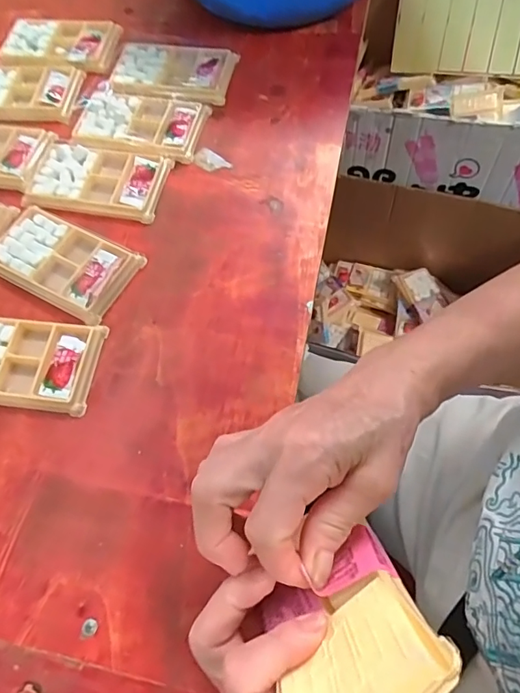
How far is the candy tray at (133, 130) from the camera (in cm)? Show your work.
Endpoints: (82, 111), (200, 135)
Physical size ≈ 12.6 cm
Size in pixels = √((200 − 82)² + (135 − 111)²) = 120 px
Focal length ≈ 490 px
Depth = focal length × physical size / size in pixels = 490 × 12.6 / 120 = 51.5 cm
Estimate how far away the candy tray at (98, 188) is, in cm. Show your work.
Endpoints: (34, 171), (162, 191)
Physical size ≈ 12.8 cm
Size in pixels = √((162 − 34)² + (191 − 171)²) = 130 px
Depth = focal length × physical size / size in pixels = 490 × 12.8 / 130 = 48.2 cm
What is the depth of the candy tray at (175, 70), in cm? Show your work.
Endpoints: (116, 61), (231, 78)
Physical size ≈ 13.0 cm
Size in pixels = √((231 − 116)² + (78 − 61)²) = 116 px
Depth = focal length × physical size / size in pixels = 490 × 13.0 / 116 = 54.9 cm
